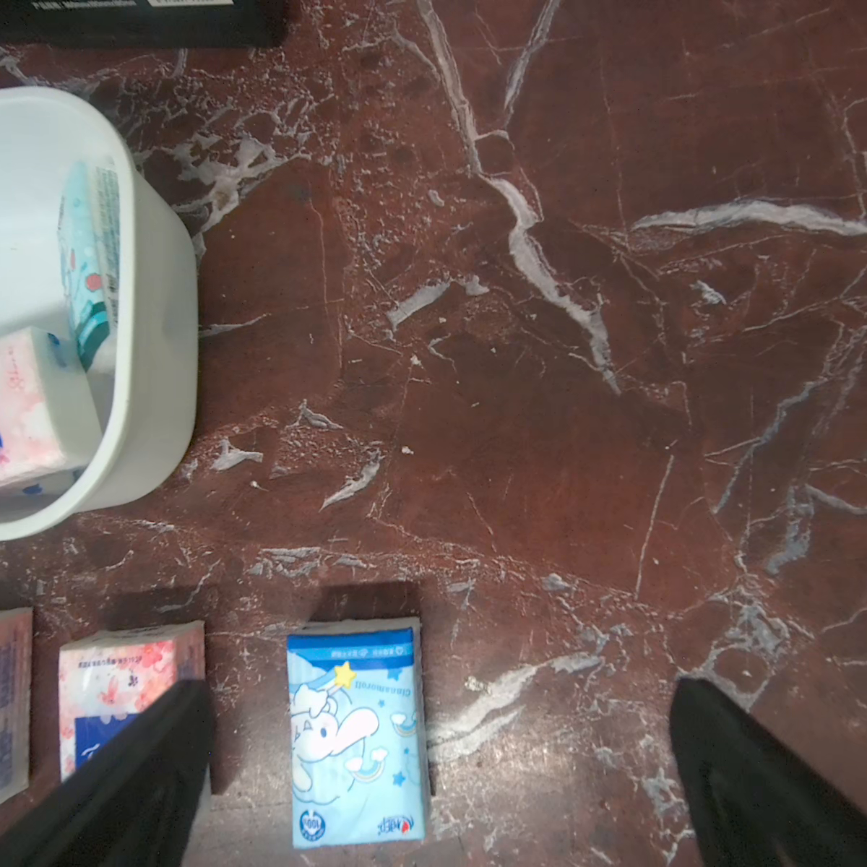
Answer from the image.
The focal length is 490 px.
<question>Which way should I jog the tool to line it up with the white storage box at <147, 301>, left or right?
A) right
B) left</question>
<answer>B</answer>
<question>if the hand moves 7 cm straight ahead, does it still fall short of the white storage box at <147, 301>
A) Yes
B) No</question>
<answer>A</answer>
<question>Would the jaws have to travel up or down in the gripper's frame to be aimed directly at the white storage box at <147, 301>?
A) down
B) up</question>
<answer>B</answer>
